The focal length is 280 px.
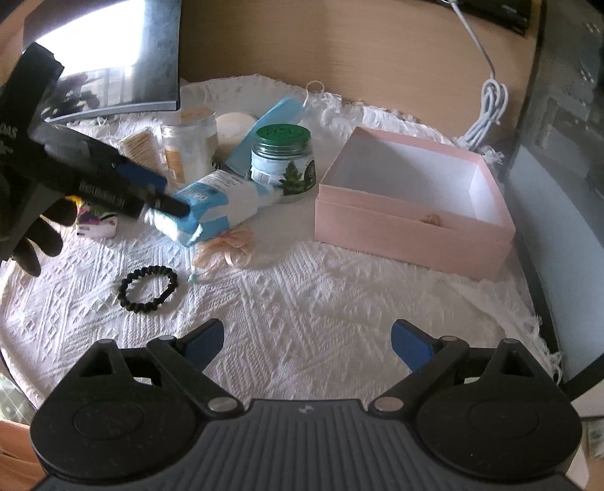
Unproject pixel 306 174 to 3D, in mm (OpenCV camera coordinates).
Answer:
(2, -95, 320)

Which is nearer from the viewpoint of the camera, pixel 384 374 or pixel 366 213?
pixel 384 374

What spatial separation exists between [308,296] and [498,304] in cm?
17.3

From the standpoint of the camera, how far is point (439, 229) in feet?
0.77

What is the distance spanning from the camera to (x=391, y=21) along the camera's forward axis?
31.4 centimetres

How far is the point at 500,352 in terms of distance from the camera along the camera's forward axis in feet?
0.23

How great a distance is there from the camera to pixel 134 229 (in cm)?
29.1

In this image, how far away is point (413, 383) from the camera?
0.06 meters

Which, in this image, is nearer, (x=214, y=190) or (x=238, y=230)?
(x=214, y=190)

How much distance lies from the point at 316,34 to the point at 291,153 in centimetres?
26.5

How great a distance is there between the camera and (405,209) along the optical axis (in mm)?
238

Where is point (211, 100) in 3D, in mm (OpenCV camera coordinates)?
(-165, -276, 429)

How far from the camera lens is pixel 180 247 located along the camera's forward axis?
273mm

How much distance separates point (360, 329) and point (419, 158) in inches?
11.13

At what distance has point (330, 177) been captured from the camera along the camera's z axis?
0.920 ft

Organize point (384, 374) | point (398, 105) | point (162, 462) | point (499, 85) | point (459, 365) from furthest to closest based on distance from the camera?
point (398, 105) > point (499, 85) > point (384, 374) > point (459, 365) > point (162, 462)

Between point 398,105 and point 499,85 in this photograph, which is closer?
point 499,85

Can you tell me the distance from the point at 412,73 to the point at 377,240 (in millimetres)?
312

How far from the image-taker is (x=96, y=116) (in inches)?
17.20

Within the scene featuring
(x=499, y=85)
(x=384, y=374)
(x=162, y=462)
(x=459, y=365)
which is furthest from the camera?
(x=499, y=85)

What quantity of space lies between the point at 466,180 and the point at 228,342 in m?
0.39

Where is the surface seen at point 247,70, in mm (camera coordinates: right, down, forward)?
(-105, -343, 434)

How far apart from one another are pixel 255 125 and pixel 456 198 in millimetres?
308
